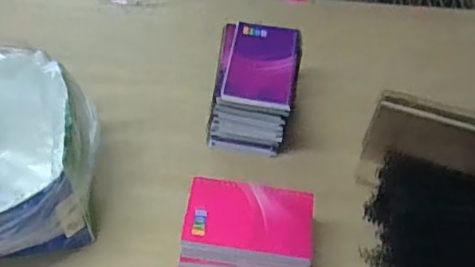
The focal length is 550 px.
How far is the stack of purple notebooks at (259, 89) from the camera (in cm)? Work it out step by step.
Edges: (264, 25), (244, 151)
Real size ≈ 16.5 cm
Size in the image = sqrt((264 - 244)^2 + (151 - 25)^2) = 128 px
Distance = focal length * real size / size in the image = 550 * 16.5 / 128 = 70.9 cm
